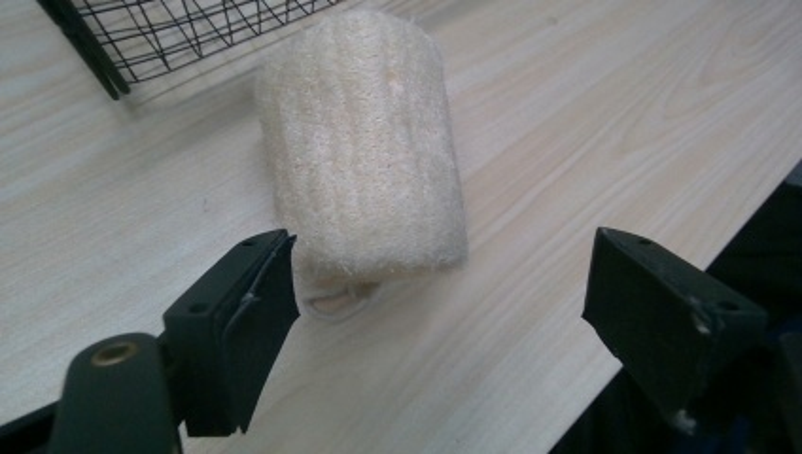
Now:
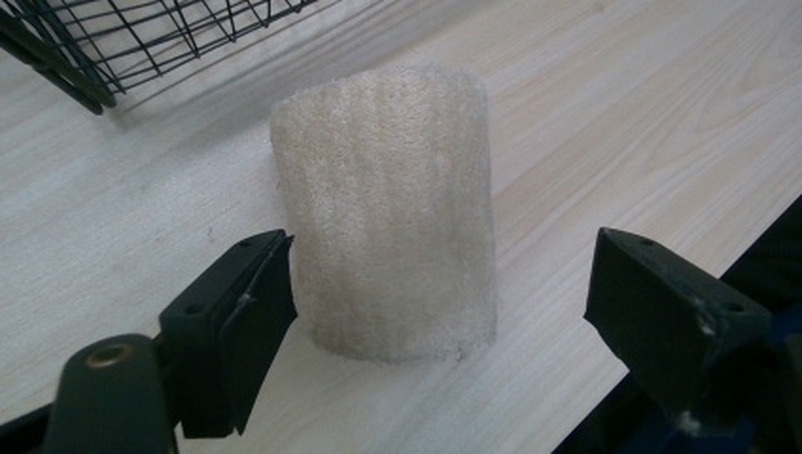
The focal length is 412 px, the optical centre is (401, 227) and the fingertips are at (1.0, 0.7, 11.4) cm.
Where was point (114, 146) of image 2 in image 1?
[126, 132]
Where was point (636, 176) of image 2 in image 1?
[611, 157]
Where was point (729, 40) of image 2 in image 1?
[680, 44]
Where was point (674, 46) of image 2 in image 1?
[628, 49]
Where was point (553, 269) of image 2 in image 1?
[537, 243]
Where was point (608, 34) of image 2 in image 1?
[564, 41]
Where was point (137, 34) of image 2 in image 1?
[152, 42]
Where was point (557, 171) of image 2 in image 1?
[530, 152]
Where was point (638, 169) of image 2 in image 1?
[612, 151]
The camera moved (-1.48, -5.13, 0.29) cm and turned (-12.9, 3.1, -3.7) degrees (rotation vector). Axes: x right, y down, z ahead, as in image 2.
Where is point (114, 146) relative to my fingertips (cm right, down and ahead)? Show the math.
In image 1: (126, 132)
Lens distortion: small
Corrected for the turn = (126, 132) rotated by (12.9, -3.1, 3.7) degrees = (76, -1)
Shift in y = -1 - 146 = -147 px
Pixels from centre = -1 - 227 = -228 px
Depth = (focal length × move down - pixels from centre × move ahead) / shift = (412 × (-5.13) - (-228) × 0.29) / (-147) = (-2113.56 - (-66.12)) / (-147) = -2047.44 / (-147) = 13.9 cm
Right of the camera = (x - centre x) × depth / focal length = (114 - 401) × 13.9 / 412 = -9.7 cm
Down from the camera = (y - centre y) × depth / focal length = (146 - 227) × 13.9 / 412 = -2.7 cm
Offset = (right, down, depth) - fingertips = (-9.7, -2.7, 13.9) - (1.0, 0.7, 11.4) = (-10.7, -3.4, 2.5) cm
Would closing now pinch that exact spot? no
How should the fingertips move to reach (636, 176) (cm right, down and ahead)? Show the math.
In image 1: (611, 157)
Lens distortion: small
Corrected for the turn = (611, 157) rotated by (12.9, -3.1, 3.7) degrees = (603, 73)
Shift in y = 73 - 176 = -103 px
Pixels from centre = 73 - 227 = -154 px
Depth = (focal length × move down - pixels from centre × move ahead) / shift = (412 × (-5.13) - (-154) × 0.29) / (-103) = (-2113.56 - (-44.66)) / (-103) = -2068.9 / (-103) = 20.1 cm
Right of the camera = (x - centre x) × depth / focal length = (636 - 401) × 20.1 / 412 = 11.5 cm
Down from the camera = (y - centre y) × depth / focal length = (176 - 227) × 20.1 / 412 = -2.5 cm
Offset = (right, down, depth) - fingertips = (11.5, -2.5, 20.1) - (1.0, 0.7, 11.4) = (10.5, -3.2, 8.7) cm
Would closing now pinch that exact spot? no
